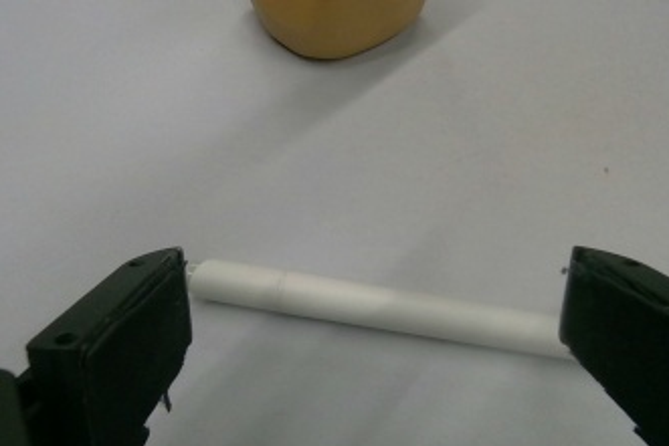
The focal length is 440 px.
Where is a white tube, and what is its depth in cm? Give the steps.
Pixel: (310, 297)
Opposite edges: (376, 327), (382, 289)
Span in pixels = sqrt((382 - 376)^2 + (327 - 289)^2) = 38 px
True span: about 1.1 cm
Distance = focal length * true span / span in pixels = 440 * 1.1 / 38 = 12.7 cm
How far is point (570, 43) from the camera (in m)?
0.213
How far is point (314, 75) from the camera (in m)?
0.191
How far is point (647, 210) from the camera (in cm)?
16.4
